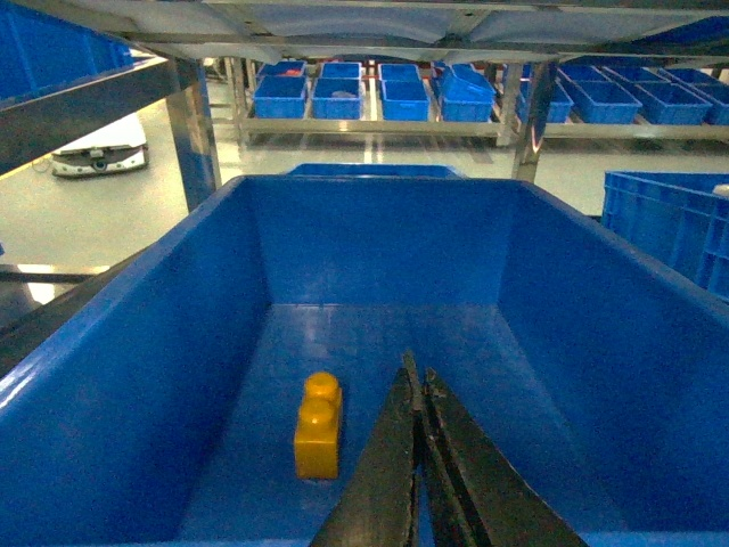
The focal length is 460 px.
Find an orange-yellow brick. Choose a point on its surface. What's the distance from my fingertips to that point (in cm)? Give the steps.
Where the fingertips would meet: at (414, 388), depth ≈ 10.0 cm
Orange-yellow brick: at (319, 425), depth ≈ 33.3 cm
Ahead = object depth − fingertip depth = 33.3 − 10.0 = 23.3 cm
Right of the fingertips ≈ -4.9 cm
Down from the fingertips ≈ 8.0 cm
Total distance = √(ahead² + right² + down²) = √(23.3² + (-4.9)² + 8.0²) = 25.1 cm
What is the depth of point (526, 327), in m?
0.509
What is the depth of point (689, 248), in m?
0.695
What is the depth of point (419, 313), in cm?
58.6
